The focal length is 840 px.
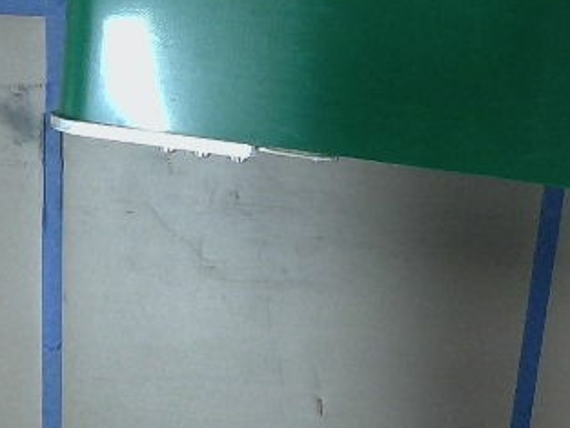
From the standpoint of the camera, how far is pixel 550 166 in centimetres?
32.8

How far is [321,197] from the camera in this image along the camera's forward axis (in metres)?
0.409

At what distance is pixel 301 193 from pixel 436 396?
0.126 metres

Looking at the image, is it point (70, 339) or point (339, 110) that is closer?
point (339, 110)

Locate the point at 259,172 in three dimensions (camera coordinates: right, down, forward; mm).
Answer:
(-12, -20, 406)

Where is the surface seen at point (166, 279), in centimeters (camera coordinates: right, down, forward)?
(-5.9, 3.2, 42.4)

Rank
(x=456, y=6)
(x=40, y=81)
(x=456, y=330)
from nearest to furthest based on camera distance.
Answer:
1. (x=456, y=6)
2. (x=40, y=81)
3. (x=456, y=330)

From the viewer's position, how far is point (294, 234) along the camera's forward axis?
1.360 ft

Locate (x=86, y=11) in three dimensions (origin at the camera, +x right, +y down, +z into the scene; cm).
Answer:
(-7.6, -7.8, 31.9)

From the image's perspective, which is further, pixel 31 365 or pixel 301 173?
pixel 31 365

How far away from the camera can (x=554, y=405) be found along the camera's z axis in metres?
0.435

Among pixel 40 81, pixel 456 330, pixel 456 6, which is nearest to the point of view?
pixel 456 6

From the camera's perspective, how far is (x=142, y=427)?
44.8cm

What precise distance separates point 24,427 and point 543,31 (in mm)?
325

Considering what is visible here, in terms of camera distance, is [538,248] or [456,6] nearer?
[456,6]

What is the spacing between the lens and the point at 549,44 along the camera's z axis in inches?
12.51

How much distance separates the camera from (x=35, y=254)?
42.3 cm

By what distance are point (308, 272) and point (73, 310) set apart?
12.0cm

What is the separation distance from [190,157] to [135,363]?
11.2 cm

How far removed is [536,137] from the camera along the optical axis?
0.326 metres

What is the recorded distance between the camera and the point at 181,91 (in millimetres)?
326

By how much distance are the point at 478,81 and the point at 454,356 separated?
0.537 ft

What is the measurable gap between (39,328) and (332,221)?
0.522 ft
